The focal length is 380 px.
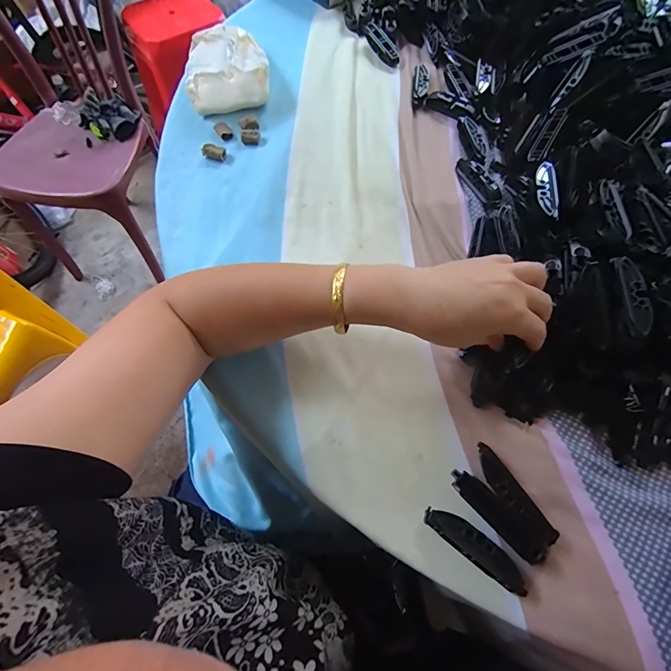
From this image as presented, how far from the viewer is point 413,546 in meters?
0.295

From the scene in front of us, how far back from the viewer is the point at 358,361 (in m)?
0.352

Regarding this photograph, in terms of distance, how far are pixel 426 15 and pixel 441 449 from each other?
24.15 inches

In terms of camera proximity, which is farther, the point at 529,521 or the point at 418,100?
the point at 418,100

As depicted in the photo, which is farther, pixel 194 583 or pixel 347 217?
pixel 347 217

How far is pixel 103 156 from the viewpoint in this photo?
1.123 metres

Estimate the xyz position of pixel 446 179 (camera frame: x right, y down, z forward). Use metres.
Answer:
(0.131, -0.184, 0.443)

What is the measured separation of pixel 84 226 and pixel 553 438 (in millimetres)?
1901

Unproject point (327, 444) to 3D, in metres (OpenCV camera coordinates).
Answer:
(-0.007, 0.092, 0.319)

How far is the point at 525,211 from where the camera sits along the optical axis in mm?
399

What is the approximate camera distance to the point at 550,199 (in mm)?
373

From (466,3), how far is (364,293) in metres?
0.521

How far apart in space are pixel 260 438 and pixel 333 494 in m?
0.081

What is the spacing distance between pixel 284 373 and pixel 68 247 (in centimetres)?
164.9

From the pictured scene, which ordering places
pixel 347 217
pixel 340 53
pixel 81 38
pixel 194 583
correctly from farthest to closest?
pixel 81 38 → pixel 340 53 → pixel 347 217 → pixel 194 583

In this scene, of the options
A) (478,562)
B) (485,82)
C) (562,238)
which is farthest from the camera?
(485,82)

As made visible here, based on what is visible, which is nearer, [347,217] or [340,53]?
[347,217]

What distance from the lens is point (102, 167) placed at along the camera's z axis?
43.87 inches

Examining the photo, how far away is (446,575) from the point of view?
28.6 cm

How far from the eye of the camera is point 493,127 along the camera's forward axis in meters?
0.478

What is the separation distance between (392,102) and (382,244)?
24.0cm

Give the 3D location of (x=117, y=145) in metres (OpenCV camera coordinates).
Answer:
(-0.649, -0.566, 1.119)

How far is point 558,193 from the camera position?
1.215 ft
